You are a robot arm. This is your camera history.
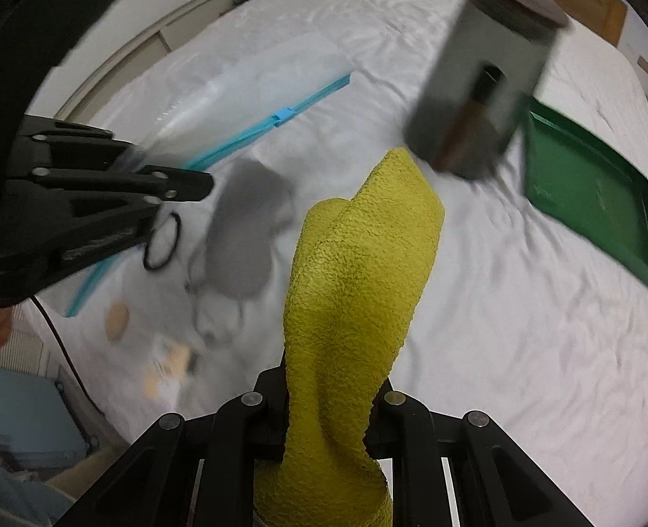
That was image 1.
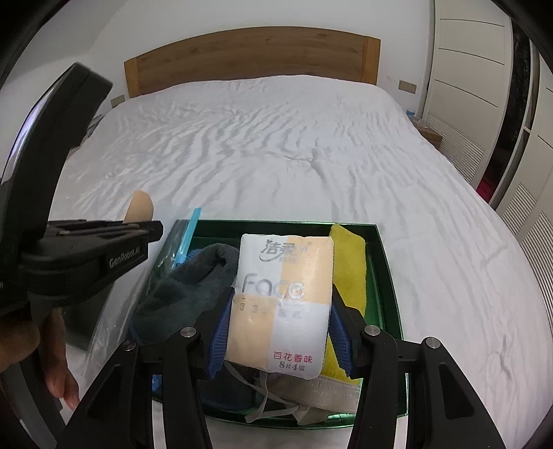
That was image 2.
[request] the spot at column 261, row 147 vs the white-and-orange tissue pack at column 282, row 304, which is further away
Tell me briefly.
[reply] That would be the spot at column 261, row 147.
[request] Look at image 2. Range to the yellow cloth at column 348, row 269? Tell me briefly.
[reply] 21.6 cm or so.
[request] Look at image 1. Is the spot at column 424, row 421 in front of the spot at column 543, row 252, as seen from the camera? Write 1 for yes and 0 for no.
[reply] 1
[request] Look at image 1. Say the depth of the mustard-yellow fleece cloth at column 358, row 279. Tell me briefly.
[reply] About 8.1 cm.
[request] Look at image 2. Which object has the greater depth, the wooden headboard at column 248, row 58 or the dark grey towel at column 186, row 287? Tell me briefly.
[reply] The wooden headboard, by depth.
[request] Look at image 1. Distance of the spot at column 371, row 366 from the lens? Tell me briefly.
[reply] About 7.3 cm.
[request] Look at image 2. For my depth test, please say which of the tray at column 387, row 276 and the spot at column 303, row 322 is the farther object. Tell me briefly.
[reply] I'd go with the tray at column 387, row 276.
